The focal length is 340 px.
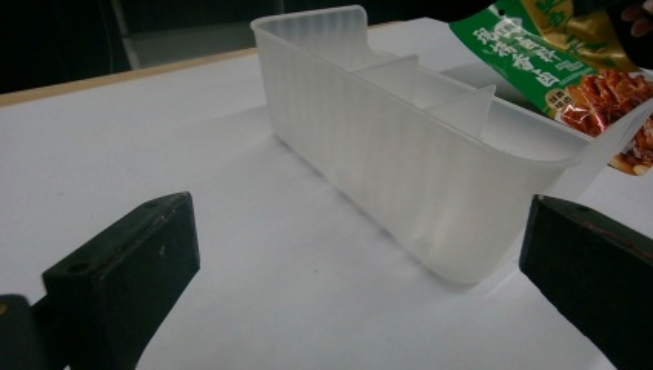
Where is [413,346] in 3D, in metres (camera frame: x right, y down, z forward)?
(0.043, 0.079, 0.164)

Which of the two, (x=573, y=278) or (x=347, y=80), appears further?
(x=347, y=80)

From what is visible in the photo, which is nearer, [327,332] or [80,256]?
[80,256]

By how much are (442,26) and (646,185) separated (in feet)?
1.559

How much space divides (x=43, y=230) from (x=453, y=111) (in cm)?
28.6

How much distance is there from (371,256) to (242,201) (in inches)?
3.94

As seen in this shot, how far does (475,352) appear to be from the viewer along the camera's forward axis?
16.2 centimetres

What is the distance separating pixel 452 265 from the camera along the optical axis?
18.1 cm

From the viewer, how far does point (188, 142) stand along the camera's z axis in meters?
0.296

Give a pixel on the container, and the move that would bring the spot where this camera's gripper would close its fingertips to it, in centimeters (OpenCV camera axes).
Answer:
(401, 145), offset (2.8, -2.8, 5.7)

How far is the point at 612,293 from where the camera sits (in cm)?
6.7

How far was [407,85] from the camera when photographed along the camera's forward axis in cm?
30.8

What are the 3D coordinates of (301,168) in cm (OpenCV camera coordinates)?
(-2.1, -1.3, 27.2)

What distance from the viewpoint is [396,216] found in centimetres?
20.1

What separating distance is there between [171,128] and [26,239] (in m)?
0.144

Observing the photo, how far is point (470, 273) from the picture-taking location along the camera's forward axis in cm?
17.8

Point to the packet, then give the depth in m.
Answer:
(555, 53), 0.345 m

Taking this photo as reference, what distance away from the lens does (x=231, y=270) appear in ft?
0.639

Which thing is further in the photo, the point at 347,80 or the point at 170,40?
the point at 170,40
